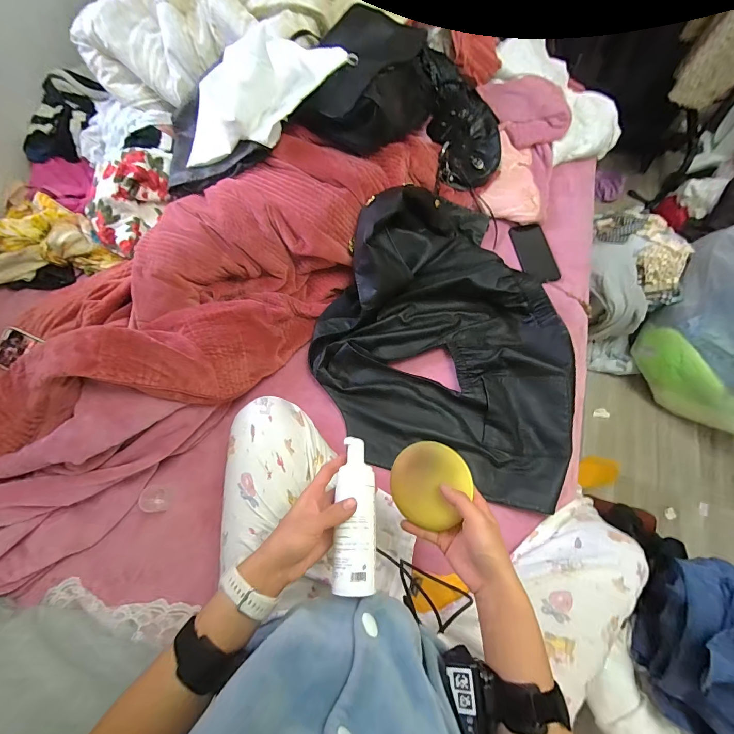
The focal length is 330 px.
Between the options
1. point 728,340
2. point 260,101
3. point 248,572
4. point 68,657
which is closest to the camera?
point 248,572

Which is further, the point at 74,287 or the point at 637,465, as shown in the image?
the point at 637,465

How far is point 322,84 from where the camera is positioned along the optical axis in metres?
0.660

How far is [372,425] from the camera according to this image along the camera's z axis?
2.121ft

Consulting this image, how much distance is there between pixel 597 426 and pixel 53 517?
4.496ft

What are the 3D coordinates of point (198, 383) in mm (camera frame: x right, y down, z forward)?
(-278, 27, 552)

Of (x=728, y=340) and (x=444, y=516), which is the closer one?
(x=444, y=516)

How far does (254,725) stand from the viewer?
8.99 inches

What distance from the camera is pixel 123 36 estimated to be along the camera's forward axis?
2.526 feet

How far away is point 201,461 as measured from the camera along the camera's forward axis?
24.60 inches

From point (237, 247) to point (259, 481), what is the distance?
1.481 feet

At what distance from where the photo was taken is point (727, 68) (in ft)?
3.119

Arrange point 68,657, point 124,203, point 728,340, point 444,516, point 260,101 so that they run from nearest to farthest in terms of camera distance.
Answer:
point 444,516 < point 68,657 < point 260,101 < point 124,203 < point 728,340

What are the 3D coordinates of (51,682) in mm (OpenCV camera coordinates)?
(-400, 399, 423)

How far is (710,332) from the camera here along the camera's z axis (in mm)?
930

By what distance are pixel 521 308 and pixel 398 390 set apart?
32.0cm

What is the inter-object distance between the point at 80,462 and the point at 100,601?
8.68 inches

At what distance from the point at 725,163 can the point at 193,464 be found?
2076 mm

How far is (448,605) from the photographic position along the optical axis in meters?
0.483

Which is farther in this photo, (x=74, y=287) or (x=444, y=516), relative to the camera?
(x=74, y=287)

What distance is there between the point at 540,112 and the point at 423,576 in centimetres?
108.8

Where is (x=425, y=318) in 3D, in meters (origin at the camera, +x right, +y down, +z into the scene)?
(0.126, -0.106, 0.724)

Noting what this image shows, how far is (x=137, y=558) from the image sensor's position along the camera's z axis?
56.0 centimetres
